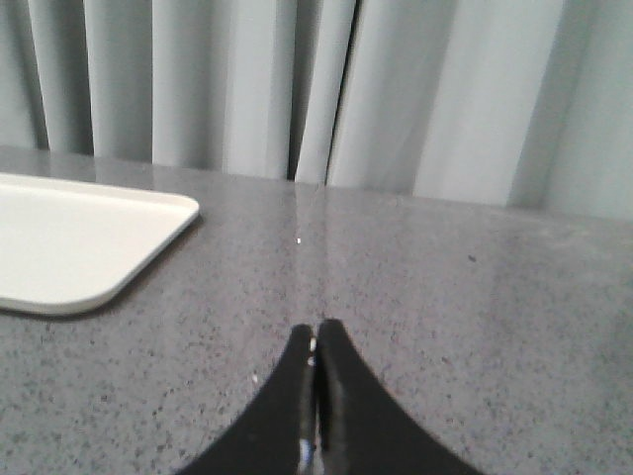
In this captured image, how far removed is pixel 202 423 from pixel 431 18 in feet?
1.677

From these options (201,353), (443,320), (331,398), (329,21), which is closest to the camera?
(331,398)

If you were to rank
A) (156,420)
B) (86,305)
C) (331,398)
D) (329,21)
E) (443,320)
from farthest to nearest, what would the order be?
(329,21) > (443,320) > (86,305) > (156,420) > (331,398)

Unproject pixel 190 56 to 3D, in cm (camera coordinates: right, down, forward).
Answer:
(-15.6, -21.5, 62.2)

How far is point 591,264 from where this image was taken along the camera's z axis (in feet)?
1.524

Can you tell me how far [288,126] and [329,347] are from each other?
56.1cm

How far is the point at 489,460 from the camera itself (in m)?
0.227

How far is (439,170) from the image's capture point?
25.13 inches

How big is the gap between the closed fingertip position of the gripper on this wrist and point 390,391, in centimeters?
16.5

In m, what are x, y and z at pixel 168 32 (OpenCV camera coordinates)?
(-0.177, -0.237, 0.599)

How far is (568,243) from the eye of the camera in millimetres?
512

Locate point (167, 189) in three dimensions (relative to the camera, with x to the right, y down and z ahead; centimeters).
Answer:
(-16.8, -4.2, 56.3)

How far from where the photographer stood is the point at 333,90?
600mm

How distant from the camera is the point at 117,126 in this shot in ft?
2.196

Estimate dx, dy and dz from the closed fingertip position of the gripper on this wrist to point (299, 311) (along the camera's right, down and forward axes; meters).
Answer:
(-0.013, 0.027, 0.218)

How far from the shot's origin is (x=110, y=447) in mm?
214

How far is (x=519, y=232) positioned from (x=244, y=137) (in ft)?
1.165

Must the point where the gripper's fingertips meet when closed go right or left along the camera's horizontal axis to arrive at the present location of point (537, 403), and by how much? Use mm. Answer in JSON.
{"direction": "right", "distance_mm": 119}

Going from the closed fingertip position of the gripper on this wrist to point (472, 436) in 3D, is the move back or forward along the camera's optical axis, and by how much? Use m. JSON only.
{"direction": "forward", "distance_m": 0.124}

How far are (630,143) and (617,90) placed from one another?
0.217 feet

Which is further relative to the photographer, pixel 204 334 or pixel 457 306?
pixel 457 306

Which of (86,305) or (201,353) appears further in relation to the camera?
(86,305)

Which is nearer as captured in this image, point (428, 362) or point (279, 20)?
point (428, 362)

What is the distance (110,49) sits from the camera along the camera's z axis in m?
0.627

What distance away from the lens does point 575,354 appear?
316mm

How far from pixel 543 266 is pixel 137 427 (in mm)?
370

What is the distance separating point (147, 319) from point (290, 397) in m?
0.253
